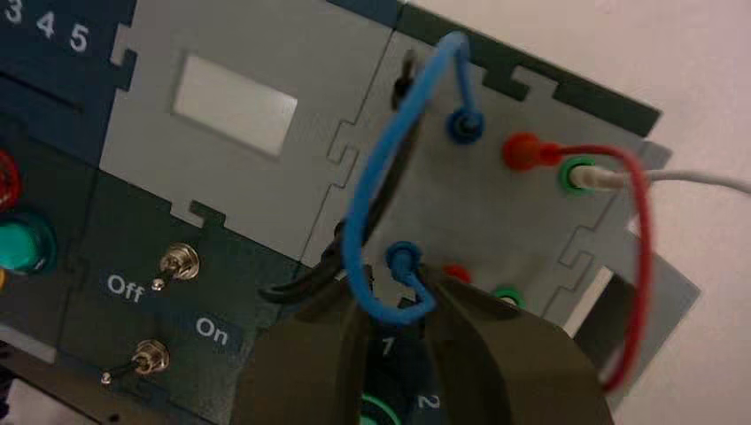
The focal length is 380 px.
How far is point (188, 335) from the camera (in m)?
0.178
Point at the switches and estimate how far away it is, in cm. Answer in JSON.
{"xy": [181, 263], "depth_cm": 16.3}
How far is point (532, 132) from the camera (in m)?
0.139
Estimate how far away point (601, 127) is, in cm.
13.5
